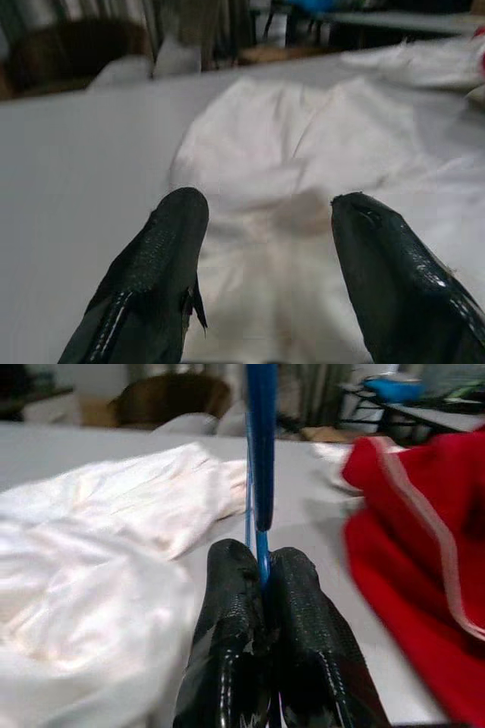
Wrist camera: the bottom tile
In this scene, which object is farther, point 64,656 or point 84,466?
point 84,466

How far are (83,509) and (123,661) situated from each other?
0.174 m

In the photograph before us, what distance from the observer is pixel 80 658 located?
0.172m

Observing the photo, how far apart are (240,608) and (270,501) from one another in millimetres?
25

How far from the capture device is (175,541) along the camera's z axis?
295mm

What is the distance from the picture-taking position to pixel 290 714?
0.201 ft

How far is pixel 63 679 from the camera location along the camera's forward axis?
16.0cm

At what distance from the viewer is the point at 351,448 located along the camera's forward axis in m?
0.329

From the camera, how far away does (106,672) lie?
0.563 ft

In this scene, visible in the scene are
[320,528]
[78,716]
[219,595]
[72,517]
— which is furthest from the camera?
[320,528]

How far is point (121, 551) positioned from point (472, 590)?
0.261 meters

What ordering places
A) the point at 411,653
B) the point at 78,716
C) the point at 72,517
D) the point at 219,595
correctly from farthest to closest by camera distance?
the point at 72,517 → the point at 411,653 → the point at 78,716 → the point at 219,595

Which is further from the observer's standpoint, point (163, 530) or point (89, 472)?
point (89, 472)

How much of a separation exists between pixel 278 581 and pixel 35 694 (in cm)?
14.9

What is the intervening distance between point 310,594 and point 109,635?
160 mm

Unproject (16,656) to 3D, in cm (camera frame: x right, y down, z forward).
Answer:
(-11.9, 5.9, 15.9)

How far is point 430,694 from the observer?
0.631 feet

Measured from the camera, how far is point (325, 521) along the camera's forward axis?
1.245 ft

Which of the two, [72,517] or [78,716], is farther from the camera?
[72,517]

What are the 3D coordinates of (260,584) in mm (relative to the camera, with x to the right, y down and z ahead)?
(5, 11, 80)

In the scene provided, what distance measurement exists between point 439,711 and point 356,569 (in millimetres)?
123

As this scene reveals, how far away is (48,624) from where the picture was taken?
178 millimetres

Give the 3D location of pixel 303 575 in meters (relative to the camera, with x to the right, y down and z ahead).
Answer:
(0.015, 0.008, 0.076)
